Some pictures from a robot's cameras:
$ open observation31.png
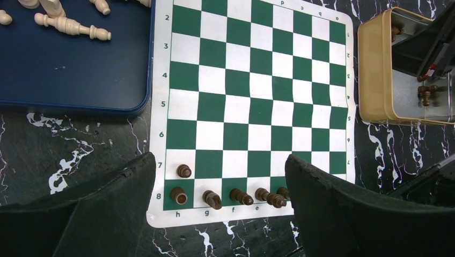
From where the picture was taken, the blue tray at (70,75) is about 0.248m away.
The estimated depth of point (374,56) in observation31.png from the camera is 0.380m.
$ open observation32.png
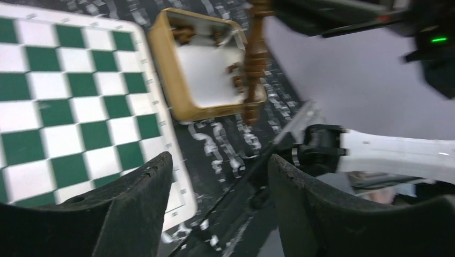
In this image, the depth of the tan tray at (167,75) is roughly 0.384m.
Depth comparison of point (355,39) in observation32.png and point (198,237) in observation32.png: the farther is point (355,39) in observation32.png.
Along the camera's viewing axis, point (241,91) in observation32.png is 0.492m out.
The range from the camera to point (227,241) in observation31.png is 0.306m.
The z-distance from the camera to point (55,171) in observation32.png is 0.263m.
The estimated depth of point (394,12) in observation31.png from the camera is 0.378m.
